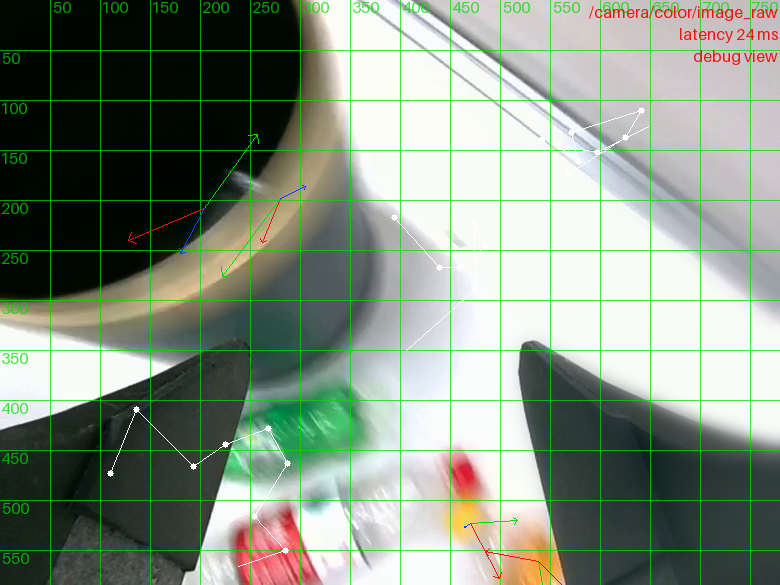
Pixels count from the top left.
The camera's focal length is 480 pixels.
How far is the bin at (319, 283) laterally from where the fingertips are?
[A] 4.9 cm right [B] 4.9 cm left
B
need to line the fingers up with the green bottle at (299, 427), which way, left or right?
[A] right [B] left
B
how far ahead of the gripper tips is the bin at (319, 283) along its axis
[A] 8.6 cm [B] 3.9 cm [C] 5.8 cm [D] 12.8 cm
D
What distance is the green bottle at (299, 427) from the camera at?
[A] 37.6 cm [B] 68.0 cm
A
